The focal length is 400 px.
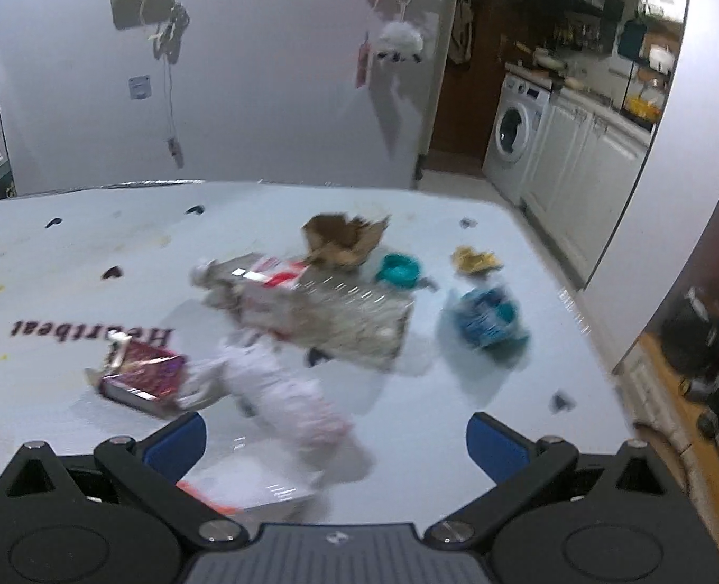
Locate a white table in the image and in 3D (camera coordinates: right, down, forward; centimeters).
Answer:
(46, 277), at (-41.6, -3.0, 40.5)

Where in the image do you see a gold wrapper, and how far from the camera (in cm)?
[473,260], 50.3 cm

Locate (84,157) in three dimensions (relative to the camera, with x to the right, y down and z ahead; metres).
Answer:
(-0.708, -0.373, 0.807)

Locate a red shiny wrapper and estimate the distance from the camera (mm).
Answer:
(141, 374), 299 mm

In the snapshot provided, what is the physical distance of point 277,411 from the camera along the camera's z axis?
26.8cm

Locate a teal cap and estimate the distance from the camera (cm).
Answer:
(398,268), 49.0 cm

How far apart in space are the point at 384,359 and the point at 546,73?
2656 mm

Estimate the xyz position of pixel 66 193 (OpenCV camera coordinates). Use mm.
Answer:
(-547, -202, 579)

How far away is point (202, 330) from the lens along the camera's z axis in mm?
379

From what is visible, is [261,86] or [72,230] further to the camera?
[261,86]

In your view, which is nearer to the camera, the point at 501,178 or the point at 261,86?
the point at 261,86

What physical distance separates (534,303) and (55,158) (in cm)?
115.4

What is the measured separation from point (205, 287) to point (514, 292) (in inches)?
15.00

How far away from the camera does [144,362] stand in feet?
1.01

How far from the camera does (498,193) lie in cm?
263.0

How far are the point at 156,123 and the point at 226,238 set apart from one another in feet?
1.77

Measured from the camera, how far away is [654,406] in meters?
1.17

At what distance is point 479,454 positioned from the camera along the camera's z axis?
12.6 centimetres

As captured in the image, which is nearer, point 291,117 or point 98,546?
point 98,546

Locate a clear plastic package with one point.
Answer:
(337, 314)

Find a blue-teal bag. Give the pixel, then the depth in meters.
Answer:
(487,317), 0.379 meters

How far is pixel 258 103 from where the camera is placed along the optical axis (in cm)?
80.2

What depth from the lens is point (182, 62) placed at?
0.71 metres
